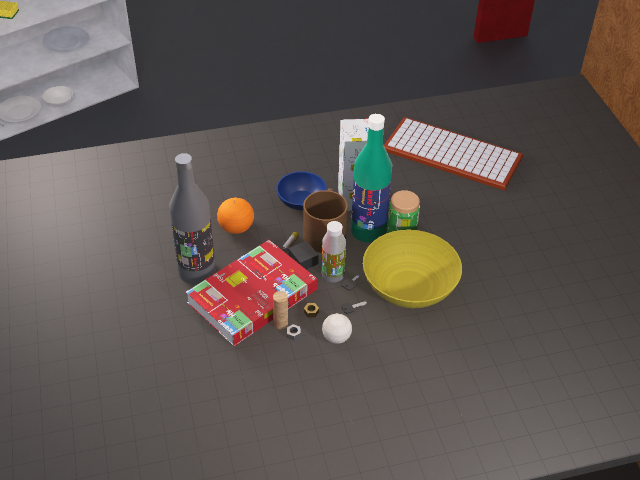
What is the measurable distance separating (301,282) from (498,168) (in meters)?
0.577

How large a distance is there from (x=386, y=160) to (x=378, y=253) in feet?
0.635

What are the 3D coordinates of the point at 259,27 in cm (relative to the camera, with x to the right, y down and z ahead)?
(-25.9, -91.1, 390.7)

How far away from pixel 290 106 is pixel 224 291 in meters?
1.843

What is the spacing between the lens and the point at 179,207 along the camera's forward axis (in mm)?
1703

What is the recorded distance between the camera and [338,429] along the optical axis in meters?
1.606

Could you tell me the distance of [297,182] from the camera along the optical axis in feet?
6.681

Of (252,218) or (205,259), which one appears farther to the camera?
(252,218)

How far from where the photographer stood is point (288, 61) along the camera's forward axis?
3.732m

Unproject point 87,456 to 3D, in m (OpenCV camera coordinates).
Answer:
(-0.399, 0.371, 1.562)

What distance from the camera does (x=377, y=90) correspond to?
3.600m

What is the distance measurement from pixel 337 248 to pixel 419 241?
0.193m

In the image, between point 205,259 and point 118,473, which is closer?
point 118,473

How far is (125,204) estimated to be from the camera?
200.3 centimetres

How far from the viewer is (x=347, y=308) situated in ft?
5.897

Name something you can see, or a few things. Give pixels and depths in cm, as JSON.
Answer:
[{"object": "bottle", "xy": [371, 185], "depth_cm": 181.4}, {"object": "jar", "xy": [403, 211], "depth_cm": 185.9}]

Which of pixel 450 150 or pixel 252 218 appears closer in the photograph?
pixel 252 218

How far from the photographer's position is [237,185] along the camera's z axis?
205.1 centimetres
